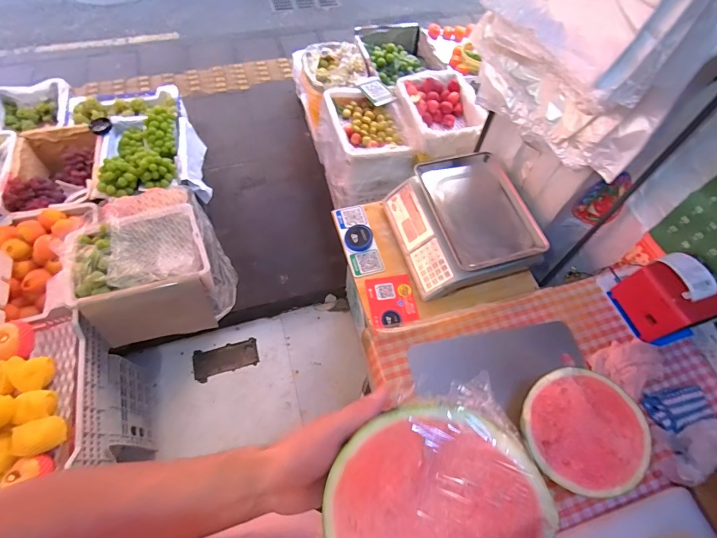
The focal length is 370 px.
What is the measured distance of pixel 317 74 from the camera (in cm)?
170.1

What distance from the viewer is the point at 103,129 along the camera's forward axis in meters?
1.62

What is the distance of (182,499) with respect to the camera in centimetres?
30.3

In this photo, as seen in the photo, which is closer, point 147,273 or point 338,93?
point 147,273

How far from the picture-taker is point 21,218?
1398 millimetres

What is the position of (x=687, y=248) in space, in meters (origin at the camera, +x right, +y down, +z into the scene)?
(0.649, -0.041, 0.736)

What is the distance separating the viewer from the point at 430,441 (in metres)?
0.29

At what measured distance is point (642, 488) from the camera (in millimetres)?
619

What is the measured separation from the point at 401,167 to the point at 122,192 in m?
1.06

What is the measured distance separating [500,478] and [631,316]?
0.66 m

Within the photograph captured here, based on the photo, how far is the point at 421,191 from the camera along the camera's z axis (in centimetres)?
97.6

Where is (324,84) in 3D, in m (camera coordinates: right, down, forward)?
(-0.154, -0.843, 1.702)

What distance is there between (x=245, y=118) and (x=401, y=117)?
1.10m

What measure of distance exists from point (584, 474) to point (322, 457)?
46.3 cm

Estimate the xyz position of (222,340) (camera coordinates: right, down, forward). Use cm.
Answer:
(-57.4, 30.0, 157.4)

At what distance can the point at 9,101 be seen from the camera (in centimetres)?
184.4

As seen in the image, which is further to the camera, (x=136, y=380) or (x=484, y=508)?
(x=136, y=380)

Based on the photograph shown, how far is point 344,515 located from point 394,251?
0.78 metres

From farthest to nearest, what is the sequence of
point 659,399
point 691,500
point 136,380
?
point 136,380, point 659,399, point 691,500

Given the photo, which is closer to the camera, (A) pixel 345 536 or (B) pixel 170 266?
(A) pixel 345 536

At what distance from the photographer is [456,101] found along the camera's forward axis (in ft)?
5.03

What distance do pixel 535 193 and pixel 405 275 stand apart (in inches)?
15.56

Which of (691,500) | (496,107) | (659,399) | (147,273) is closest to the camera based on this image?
(691,500)
